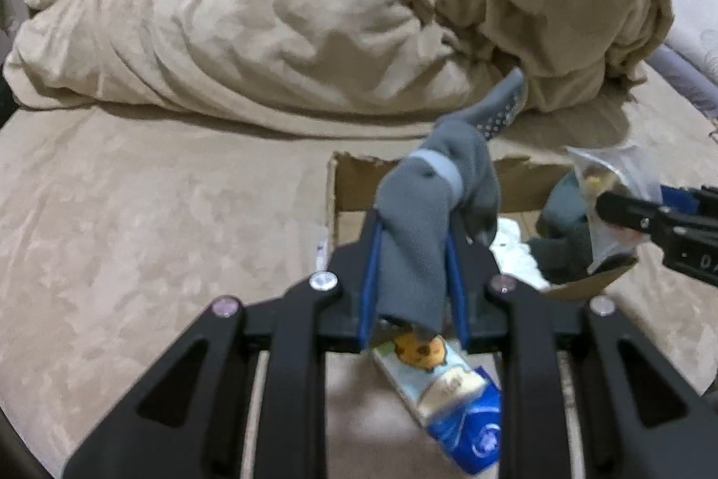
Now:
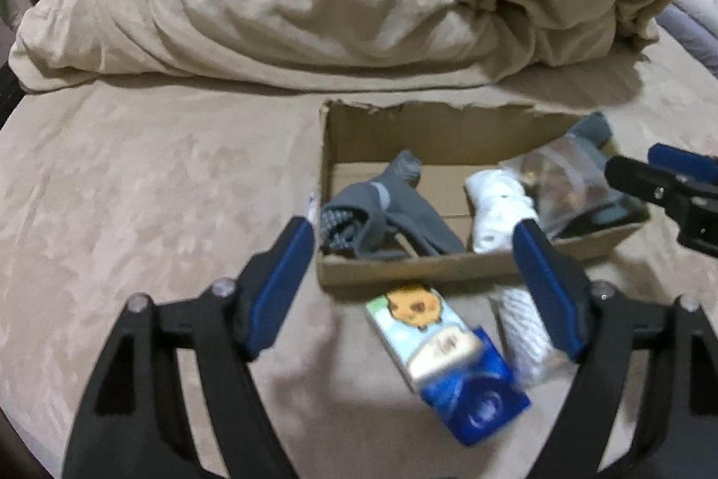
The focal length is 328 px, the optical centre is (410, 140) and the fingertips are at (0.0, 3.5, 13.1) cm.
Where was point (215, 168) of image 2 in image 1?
[219, 210]
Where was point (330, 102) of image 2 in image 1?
[338, 155]
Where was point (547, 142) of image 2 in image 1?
[541, 190]
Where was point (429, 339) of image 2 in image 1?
[435, 379]
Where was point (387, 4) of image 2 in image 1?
[390, 54]
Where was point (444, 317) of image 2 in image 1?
[448, 359]
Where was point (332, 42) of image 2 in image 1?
[334, 89]
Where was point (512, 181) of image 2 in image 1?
[509, 230]
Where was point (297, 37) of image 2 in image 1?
[299, 82]
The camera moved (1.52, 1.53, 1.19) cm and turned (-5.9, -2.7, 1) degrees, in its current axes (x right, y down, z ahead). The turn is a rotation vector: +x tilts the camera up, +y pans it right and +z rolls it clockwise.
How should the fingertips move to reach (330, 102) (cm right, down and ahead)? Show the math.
Match in image 1: (338, 155)
Lens distortion: small
Without the rotation = (338, 155) rotated by (5.9, 2.7, -1) degrees = (354, 122)
Parallax in x = 354 - 330 = 24 px
Pixels from centre = 354 - 410 = -56 px
Depth = (focal length * move right - pixels from centre * move ahead) / parallax = (328 * 1.52 - (-56) * 1.19) / 24 = (498.56 - (-66.64)) / 24 = 565.2 / 24 = 23.6 cm
Right of the camera ~ -5.9 cm
Down from the camera ~ -2.8 cm
Offset = (right, down, depth) - fingertips = (-5.9, -2.8, 23.6) - (0.0, 3.5, 13.1) = (-5.9, -6.3, 10.5) cm
Between the fingers? no
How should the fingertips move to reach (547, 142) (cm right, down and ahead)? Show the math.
Match in image 1: (541, 190)
Lens distortion: too large to triangulate
Depth by eye ~ 29.9 cm
Right of the camera ~ 13.3 cm
Down from the camera ~ 0.2 cm
Offset = (right, down, depth) - fingertips = (13.3, 0.2, 29.9) - (0.0, 3.5, 13.1) = (13.3, -3.3, 16.8) cm
Between the fingers? no
